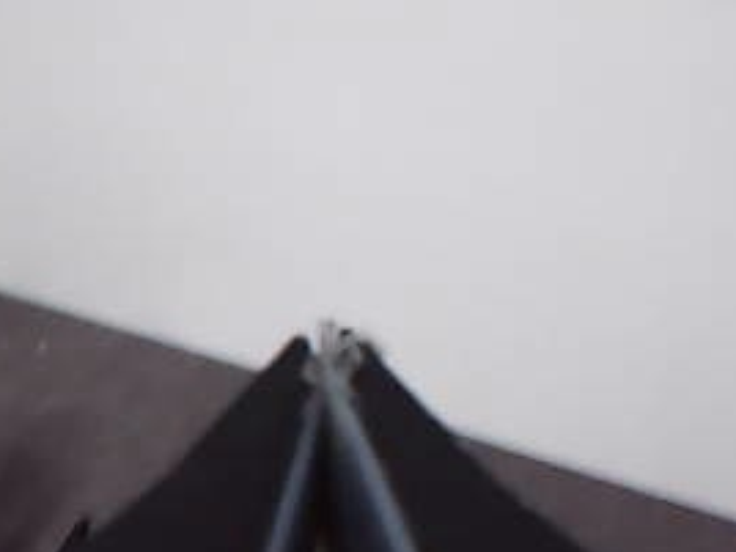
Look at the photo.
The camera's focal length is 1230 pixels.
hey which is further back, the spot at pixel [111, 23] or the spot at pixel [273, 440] the spot at pixel [111, 23]
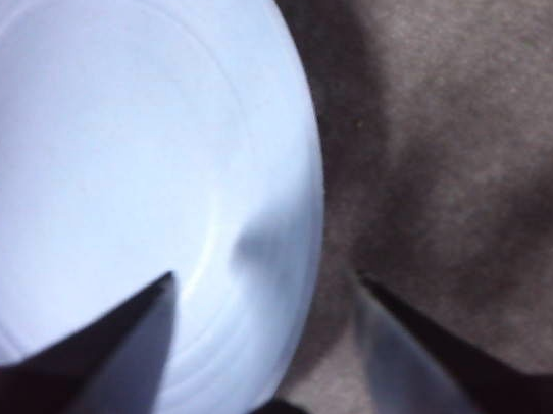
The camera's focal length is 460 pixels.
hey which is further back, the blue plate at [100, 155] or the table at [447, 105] the blue plate
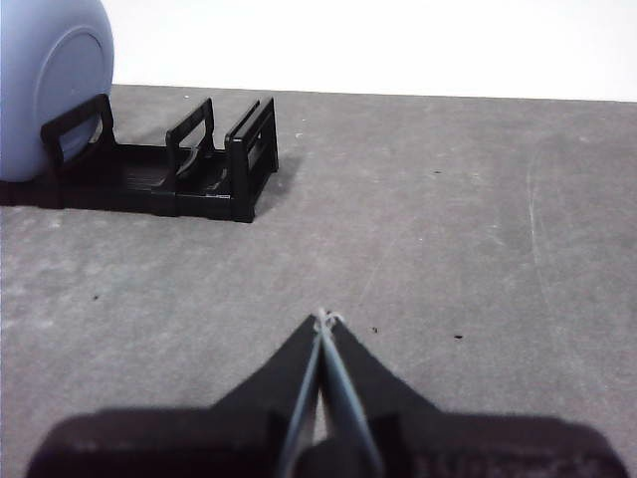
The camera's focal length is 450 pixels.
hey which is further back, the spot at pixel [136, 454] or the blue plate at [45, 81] the blue plate at [45, 81]
